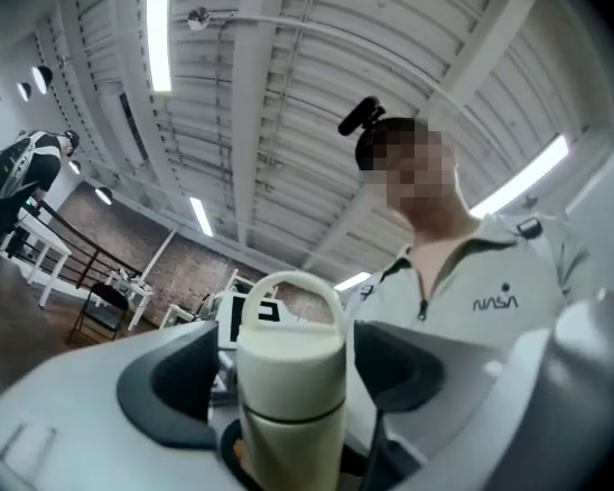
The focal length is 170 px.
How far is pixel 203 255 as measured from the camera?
11.209ft

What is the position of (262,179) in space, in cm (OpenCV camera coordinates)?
(-58.6, -89.0, 212.6)

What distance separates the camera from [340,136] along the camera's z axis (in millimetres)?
1425

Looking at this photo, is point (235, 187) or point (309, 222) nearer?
point (235, 187)

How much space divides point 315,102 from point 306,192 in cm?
108.7

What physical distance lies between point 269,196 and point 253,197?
0.287m

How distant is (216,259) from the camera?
3.495 m

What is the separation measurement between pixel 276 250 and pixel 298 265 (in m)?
0.625

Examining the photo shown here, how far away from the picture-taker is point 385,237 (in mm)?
2458

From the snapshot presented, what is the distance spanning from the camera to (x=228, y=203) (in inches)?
109.84

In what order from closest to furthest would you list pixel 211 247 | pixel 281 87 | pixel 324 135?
1. pixel 281 87
2. pixel 324 135
3. pixel 211 247

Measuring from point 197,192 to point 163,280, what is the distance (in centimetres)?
209.2

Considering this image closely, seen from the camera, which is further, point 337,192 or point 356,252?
point 356,252

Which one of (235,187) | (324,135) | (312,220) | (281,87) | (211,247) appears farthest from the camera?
(211,247)

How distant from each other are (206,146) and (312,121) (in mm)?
1450

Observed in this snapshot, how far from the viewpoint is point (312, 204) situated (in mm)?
2318

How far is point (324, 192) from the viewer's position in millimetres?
2068

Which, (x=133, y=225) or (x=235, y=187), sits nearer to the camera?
(x=235, y=187)

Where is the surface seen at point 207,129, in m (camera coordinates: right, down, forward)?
(-1.165, -1.416, 1.577)

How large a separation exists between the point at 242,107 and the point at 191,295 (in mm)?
3500

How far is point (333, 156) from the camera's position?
1625 mm

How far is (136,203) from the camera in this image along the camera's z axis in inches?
112.13

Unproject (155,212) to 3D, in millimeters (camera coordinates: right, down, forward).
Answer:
(-3693, -815, 3135)
